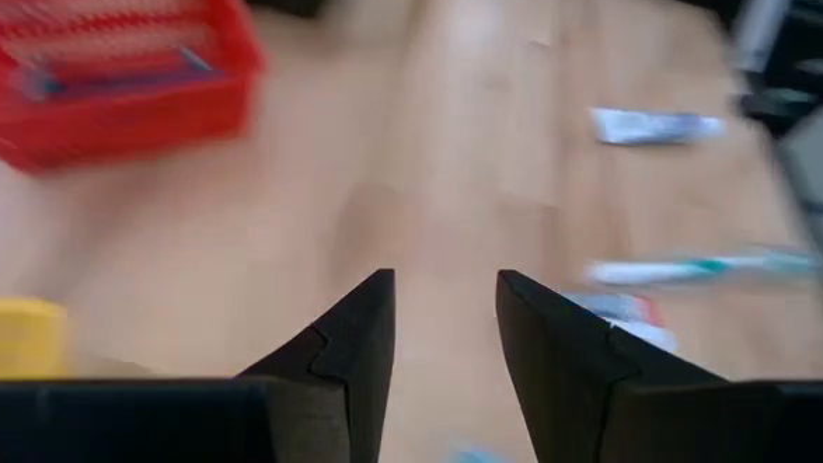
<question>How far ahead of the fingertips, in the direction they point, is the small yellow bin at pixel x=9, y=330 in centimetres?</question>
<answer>To be level with the small yellow bin at pixel x=9, y=330, the gripper must still advance 4.7 centimetres.</answer>
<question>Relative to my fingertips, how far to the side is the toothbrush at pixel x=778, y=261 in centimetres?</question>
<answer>The horizontal offset in the image from the tool tip to the toothbrush at pixel x=778, y=261 is 24.6 centimetres to the right.</answer>
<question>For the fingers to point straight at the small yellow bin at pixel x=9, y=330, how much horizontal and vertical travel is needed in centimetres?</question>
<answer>Aiming the tool tip at the small yellow bin at pixel x=9, y=330 without moving forward requires 16.1 centimetres to the left and 4.3 centimetres down.</answer>
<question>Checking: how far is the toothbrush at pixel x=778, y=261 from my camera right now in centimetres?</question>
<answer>The distance between the camera and the toothbrush at pixel x=778, y=261 comes out to 31.0 centimetres.</answer>
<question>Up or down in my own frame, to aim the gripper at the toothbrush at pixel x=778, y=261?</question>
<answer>In the gripper's frame, the vertical direction toward the toothbrush at pixel x=778, y=261 is down.</answer>
